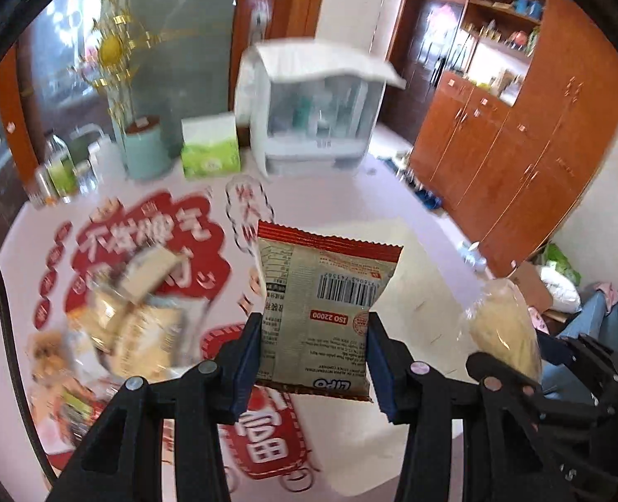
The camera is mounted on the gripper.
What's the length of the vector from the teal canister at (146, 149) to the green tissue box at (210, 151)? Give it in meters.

0.149 m

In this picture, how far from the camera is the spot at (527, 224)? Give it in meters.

1.173 m

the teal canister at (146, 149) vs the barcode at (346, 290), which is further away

the teal canister

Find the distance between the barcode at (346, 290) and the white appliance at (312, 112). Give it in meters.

0.451 m

